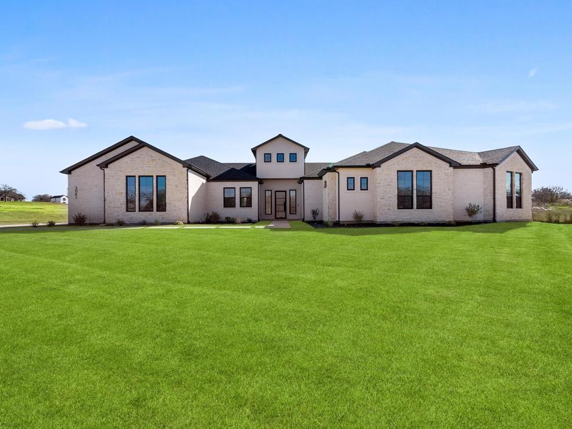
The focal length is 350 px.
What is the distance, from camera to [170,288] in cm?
694

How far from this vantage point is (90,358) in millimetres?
4004

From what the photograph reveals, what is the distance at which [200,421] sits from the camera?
2928mm

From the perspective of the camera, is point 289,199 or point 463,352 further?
point 289,199

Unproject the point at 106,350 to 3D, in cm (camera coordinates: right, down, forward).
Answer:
(-215, 162, 422)

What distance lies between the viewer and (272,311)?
551 centimetres

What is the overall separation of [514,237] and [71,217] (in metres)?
27.9

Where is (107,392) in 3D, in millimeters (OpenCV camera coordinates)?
(-1686, 1685, 3334)

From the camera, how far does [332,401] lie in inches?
125

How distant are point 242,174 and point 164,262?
2041 cm

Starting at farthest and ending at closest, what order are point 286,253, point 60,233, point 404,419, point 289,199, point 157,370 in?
1. point 289,199
2. point 60,233
3. point 286,253
4. point 157,370
5. point 404,419

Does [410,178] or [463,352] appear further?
[410,178]

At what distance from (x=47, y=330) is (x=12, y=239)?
1325 cm

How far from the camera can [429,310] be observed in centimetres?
561

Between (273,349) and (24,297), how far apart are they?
5005 mm

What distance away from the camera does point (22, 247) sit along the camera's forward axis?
40.7 ft

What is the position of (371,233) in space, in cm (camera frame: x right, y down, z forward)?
(411, 93, 1705)

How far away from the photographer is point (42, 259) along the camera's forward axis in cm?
1001

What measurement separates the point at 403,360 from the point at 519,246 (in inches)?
435

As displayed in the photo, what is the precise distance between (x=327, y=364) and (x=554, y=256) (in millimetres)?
9865

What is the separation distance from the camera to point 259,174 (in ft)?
103

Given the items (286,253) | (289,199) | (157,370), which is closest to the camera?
(157,370)

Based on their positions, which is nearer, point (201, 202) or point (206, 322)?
point (206, 322)
